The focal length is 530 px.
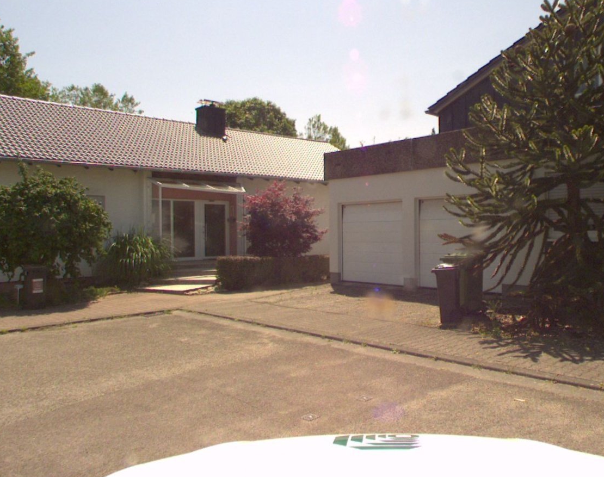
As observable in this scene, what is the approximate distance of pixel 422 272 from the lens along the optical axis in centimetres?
1232

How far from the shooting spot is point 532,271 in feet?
26.4

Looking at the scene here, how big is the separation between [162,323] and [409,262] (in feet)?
18.9

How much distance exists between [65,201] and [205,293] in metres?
3.96

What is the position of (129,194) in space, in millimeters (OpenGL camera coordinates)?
(-5332, 1382, -17501)

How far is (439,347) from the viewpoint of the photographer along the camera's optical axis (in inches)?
262

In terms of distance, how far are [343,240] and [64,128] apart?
419 inches

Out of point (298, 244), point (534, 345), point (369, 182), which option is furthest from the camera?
point (298, 244)

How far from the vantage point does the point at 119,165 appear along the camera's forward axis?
16488 millimetres

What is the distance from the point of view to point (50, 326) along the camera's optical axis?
1019 cm

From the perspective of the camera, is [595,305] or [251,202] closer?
[595,305]

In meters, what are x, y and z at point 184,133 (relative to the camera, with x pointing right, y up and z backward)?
(-4.72, 4.28, -22.52)

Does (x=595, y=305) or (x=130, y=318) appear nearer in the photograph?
(x=595, y=305)

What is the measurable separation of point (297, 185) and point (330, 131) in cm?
3728

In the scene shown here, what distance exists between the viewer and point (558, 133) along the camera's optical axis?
8.36 meters

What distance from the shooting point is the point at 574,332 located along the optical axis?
7.19 m

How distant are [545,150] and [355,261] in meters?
6.86

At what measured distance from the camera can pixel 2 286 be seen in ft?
50.9

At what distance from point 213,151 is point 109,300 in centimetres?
907

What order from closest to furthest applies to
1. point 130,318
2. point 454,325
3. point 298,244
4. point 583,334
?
1. point 583,334
2. point 454,325
3. point 130,318
4. point 298,244

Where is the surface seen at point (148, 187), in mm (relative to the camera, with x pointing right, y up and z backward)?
(-4732, 1605, -17460)

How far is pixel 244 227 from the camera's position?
17.0 meters
